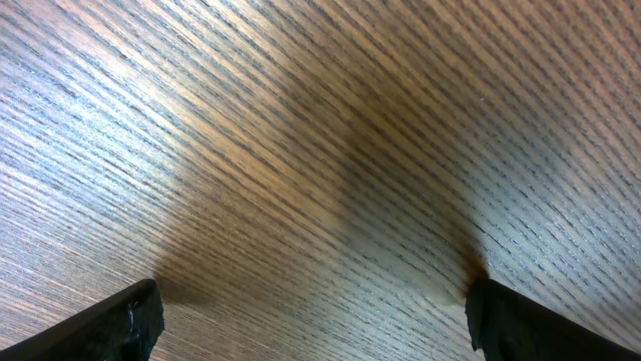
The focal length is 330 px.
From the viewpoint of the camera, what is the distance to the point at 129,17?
2.71 inches

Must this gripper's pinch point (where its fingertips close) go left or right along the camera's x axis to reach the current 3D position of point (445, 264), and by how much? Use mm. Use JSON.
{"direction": "right", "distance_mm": 37}

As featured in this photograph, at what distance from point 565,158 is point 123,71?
0.108 metres

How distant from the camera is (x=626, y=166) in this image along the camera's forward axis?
81mm

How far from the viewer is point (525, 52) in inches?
2.78

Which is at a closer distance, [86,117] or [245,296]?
[86,117]

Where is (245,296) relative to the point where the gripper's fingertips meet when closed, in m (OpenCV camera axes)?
(-0.023, 0.002, 0.006)

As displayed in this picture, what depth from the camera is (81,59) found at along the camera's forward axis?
0.073m

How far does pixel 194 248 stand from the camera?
94 millimetres

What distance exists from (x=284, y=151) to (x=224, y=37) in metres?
0.029

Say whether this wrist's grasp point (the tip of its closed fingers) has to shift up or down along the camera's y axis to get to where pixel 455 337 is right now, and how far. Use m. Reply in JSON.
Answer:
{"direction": "down", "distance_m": 0.018}

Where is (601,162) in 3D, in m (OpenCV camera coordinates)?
(0.070, -0.005, 0.080)

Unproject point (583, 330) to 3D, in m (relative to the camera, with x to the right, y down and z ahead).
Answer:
(0.053, 0.030, 0.065)

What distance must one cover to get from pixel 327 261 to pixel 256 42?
0.061 m

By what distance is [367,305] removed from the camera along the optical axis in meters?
0.102

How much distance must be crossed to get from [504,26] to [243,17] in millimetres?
55

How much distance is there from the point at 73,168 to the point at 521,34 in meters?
0.112

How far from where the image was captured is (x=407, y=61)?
7.1 centimetres

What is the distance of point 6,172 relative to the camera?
0.278ft

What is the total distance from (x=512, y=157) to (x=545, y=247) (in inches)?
1.22

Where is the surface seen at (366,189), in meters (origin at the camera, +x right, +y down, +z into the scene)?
(0.011, 0.002, 0.085)

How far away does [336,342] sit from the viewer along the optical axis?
0.358ft

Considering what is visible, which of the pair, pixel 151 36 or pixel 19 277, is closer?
pixel 151 36

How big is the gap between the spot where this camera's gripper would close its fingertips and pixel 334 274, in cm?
0.8
